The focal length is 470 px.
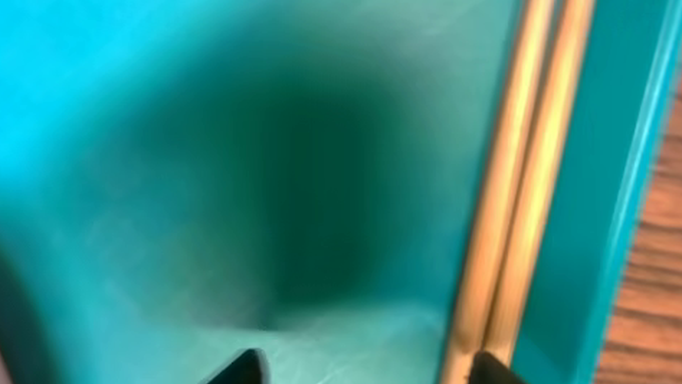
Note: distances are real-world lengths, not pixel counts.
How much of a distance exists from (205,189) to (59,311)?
4.5cm

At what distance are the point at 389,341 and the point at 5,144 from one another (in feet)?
0.309

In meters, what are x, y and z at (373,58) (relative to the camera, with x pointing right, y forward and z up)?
(0.007, 0.098, 0.028)

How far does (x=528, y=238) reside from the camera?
0.333ft

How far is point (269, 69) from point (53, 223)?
58 millimetres

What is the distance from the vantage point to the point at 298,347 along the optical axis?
0.109 m

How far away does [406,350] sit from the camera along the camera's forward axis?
10.9 cm

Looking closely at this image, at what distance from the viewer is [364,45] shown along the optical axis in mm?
98

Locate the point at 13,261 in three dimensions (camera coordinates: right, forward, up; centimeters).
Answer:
(-7.2, 10.6, -1.5)

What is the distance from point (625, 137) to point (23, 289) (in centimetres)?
13.2

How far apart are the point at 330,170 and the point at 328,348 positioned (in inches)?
1.67

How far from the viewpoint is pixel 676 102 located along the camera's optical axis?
102mm

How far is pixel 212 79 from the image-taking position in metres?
0.099

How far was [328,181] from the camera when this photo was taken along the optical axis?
0.337ft

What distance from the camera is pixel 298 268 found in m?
0.106

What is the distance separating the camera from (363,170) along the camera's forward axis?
102 millimetres

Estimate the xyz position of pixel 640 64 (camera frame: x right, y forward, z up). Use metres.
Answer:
(0.057, 0.086, 0.024)

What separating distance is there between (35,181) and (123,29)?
1.49 inches
